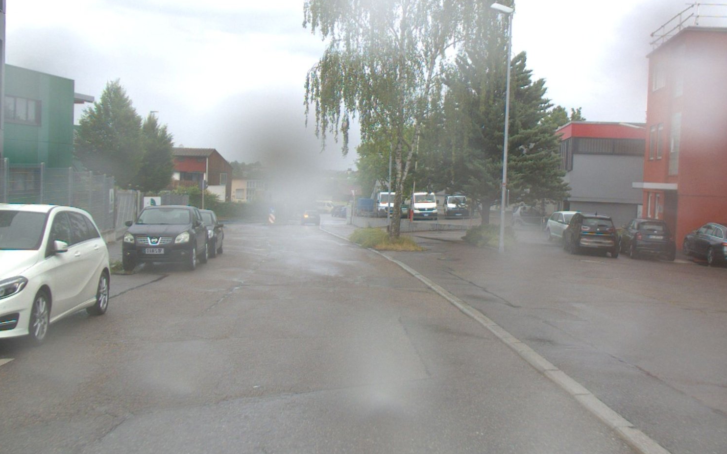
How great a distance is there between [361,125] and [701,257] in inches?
590

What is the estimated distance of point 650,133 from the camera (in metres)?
41.6

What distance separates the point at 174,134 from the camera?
199 ft

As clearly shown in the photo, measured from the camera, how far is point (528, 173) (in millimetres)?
32139

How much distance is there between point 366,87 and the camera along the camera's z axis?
2983 centimetres

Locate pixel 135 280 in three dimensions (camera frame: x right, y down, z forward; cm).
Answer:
(-499, 112, 1753)

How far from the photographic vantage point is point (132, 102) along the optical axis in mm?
50470

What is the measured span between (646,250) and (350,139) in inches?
492

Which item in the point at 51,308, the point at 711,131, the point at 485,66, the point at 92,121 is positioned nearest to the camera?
the point at 51,308

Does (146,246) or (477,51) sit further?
(477,51)

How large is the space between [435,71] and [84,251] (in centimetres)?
2613

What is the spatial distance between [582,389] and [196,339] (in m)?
4.76

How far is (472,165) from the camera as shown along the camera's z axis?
32.1 metres

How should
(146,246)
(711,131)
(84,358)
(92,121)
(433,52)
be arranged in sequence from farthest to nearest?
(92,121), (711,131), (433,52), (146,246), (84,358)

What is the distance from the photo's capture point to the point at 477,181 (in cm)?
3196

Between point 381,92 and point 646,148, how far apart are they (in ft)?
62.3

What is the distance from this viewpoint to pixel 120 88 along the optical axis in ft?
166

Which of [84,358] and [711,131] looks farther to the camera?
[711,131]

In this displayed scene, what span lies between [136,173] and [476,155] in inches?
1038

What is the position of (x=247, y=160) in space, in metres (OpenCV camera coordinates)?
(-10.22, -5.59, 69.89)

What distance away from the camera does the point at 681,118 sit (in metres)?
36.1

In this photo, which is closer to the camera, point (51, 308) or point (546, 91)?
point (51, 308)

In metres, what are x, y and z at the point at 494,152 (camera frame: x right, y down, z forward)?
(5.63, -3.05, 33.74)
